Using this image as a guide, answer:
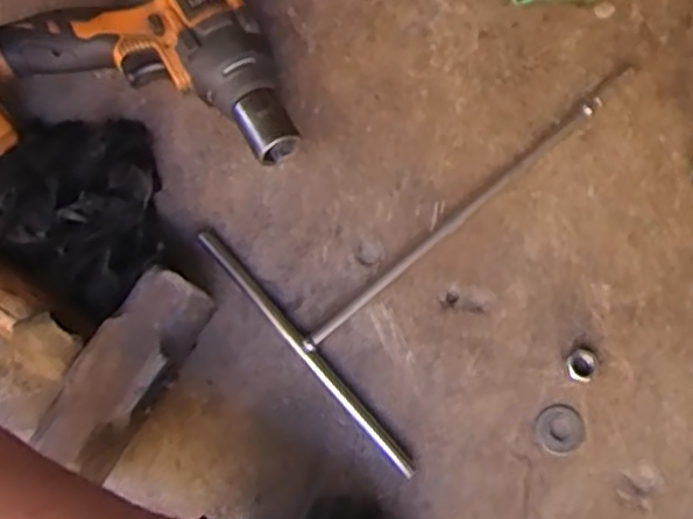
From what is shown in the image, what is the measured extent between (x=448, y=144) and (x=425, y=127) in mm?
20

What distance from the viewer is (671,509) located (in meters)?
0.417

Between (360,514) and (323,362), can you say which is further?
(323,362)

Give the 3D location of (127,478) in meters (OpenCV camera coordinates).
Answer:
(-0.128, 0.129, 0.414)

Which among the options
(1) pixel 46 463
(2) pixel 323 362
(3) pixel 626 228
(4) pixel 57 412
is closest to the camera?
(1) pixel 46 463

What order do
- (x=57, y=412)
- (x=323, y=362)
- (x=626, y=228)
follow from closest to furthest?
(x=57, y=412) → (x=323, y=362) → (x=626, y=228)

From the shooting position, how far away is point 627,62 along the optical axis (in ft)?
1.667

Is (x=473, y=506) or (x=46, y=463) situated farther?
(x=473, y=506)

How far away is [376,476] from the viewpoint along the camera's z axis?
1.364 ft

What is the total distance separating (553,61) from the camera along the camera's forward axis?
1.649 feet

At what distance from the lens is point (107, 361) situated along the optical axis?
1.273 feet

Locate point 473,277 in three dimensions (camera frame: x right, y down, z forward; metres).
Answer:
(0.082, 0.012, 0.455)

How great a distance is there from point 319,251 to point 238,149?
93 mm

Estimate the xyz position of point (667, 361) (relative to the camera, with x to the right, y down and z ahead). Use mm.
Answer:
(202, 64, 443)

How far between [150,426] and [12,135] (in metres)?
0.204

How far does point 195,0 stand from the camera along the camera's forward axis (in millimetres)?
440

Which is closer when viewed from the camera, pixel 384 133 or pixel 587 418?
pixel 587 418

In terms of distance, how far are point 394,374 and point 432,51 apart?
233mm

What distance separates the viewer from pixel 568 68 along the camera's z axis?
50.1cm

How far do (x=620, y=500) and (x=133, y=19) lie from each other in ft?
1.379

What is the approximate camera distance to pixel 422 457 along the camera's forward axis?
420 mm

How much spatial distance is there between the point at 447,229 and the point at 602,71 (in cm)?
17.0

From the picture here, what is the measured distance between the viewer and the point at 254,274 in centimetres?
44.7
